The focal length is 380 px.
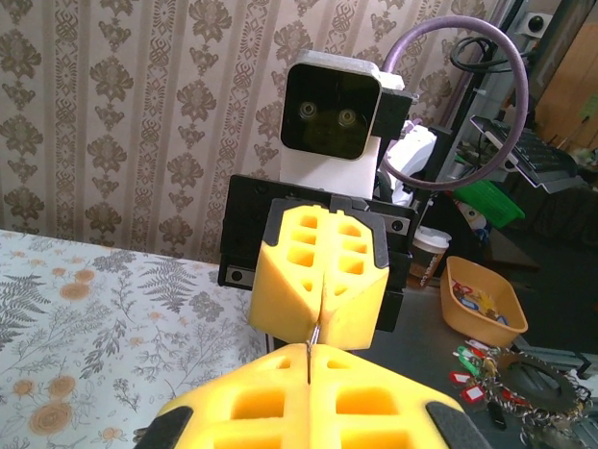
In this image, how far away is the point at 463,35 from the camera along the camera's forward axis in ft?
2.199

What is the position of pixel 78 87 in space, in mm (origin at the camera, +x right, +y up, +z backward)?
(-373, 233, -630)

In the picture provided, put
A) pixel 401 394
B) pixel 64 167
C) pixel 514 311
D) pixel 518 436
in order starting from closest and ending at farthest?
pixel 401 394 → pixel 518 436 → pixel 64 167 → pixel 514 311

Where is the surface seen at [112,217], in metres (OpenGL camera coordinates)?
(-0.373, 0.014, -0.750)

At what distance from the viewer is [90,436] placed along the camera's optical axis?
1.345 feet

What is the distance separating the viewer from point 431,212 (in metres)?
1.266

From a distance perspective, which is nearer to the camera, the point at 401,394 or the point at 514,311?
the point at 401,394

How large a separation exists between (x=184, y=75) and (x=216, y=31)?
0.301 feet

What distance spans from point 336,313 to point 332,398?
0.054 m

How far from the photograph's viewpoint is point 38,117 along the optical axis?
0.645 m

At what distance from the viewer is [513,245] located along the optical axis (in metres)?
1.433

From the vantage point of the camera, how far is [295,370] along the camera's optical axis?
7.7cm

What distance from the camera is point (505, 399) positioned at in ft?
2.041

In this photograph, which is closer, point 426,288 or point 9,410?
point 9,410

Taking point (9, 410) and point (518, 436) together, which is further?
point (518, 436)

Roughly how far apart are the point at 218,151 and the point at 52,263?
343 millimetres

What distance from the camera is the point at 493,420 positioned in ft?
1.932

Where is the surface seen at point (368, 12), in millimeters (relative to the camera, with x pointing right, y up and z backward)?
(119, 361, -635)

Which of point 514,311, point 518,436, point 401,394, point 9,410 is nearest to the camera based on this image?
point 401,394

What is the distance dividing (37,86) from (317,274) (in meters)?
0.707

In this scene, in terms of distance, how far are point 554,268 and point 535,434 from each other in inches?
137.83

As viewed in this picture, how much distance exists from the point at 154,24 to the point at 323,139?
0.564 metres

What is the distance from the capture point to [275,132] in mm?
707
